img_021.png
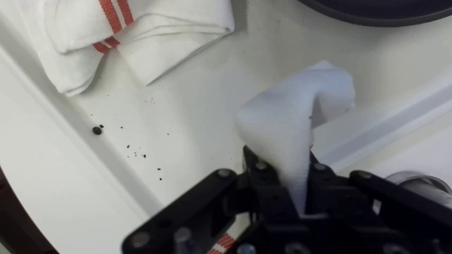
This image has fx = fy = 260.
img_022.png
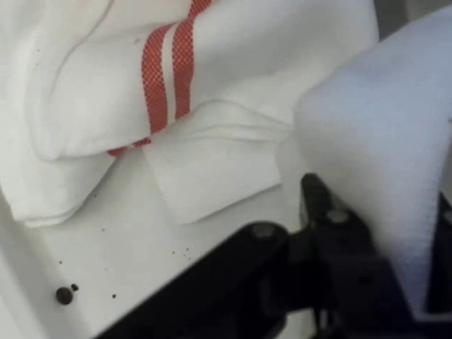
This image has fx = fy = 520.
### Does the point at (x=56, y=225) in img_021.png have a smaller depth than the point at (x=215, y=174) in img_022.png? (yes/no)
no

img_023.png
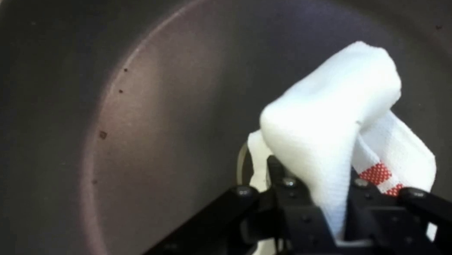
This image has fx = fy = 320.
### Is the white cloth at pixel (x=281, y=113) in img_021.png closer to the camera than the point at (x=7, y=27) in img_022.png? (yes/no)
yes

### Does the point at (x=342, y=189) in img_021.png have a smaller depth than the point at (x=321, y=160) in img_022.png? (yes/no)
yes

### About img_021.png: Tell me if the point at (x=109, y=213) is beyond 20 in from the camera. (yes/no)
no

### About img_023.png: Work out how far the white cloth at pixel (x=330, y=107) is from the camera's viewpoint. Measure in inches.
5.1 in

